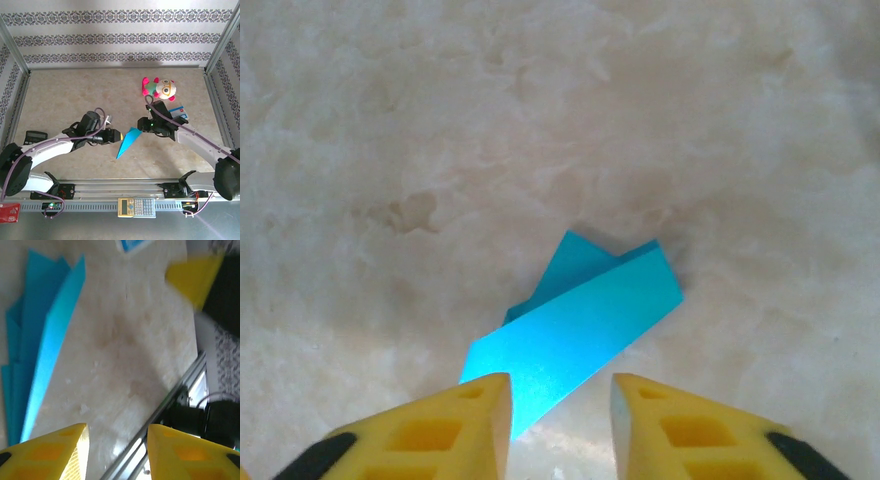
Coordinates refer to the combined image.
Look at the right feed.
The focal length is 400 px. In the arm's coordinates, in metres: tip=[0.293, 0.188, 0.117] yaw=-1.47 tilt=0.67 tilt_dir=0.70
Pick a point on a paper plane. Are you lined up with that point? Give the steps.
Paper plane: pixel (580, 320)
Spot straight below the gripper: (646, 337)
Offset right in the image: about -0.025 m
Offset up in the image: about 0.008 m
Image right, in the arm's axes = (cos(yaw), sin(yaw)) = (cos(-1.47), sin(-1.47)) = (0.101, -0.995)
Image up, in the arm's axes = (-sin(yaw), cos(yaw)) = (0.995, 0.101)
Move = offset right * image right + offset up * image up = -0.025 * (0.101, -0.995) + 0.008 * (0.995, 0.101) = (0.005, 0.026) m
New position = tip + move = (0.293, 0.188) + (0.005, 0.026) = (0.298, 0.214) m
Length of the move = sqrt(0.005^2 + 0.026^2) = 0.026 m
Lined up (within 0.02 m)? 0.026 >= 0.02, so no
